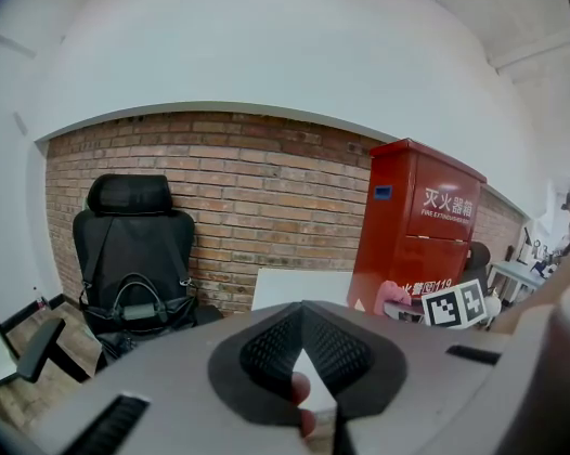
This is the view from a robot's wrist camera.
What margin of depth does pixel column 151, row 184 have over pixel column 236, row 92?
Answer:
That's about 7.7 cm.
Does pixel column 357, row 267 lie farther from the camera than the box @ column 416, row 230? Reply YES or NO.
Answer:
YES
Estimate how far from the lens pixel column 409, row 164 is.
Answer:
Pixel column 409, row 164 sits about 29.5 cm away.
